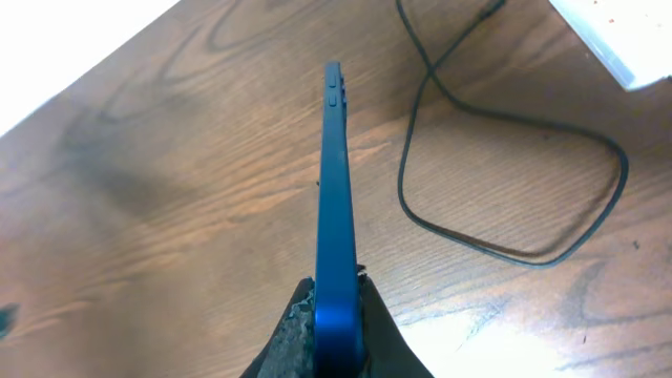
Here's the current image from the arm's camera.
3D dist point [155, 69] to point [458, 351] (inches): 21
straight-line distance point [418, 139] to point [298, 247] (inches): 7
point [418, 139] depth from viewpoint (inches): 14
